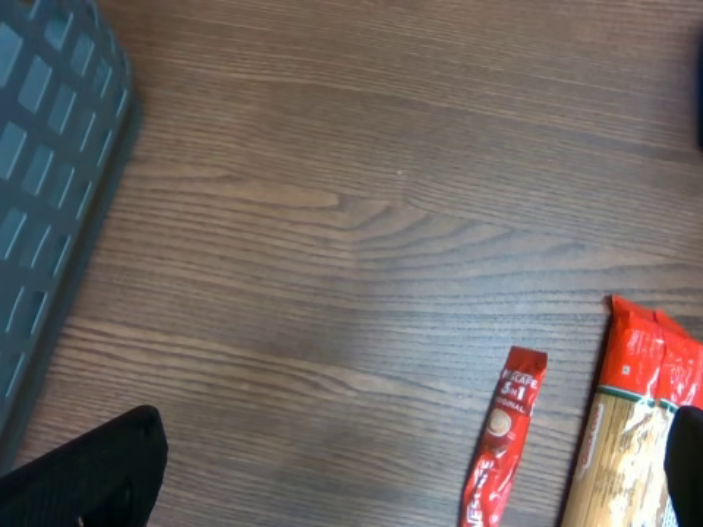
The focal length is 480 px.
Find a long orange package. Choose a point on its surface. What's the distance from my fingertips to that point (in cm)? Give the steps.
Where the fingertips would meet: at (405, 433), depth ≈ 9.5 cm
Long orange package: at (486, 492), depth ≈ 30.5 cm
Forward = object depth − fingertip depth = 30.5 − 9.5 = 21.0 cm
Right of the fingertips ≈ 5.0 cm
Down from the fingertips ≈ 11.3 cm
Total distance = √(forward² + right² + down²) = √(21.0² + 5.0² + 11.3²) = 24.4 cm
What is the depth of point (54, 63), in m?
0.24
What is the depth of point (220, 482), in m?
0.31
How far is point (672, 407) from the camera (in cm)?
30.6
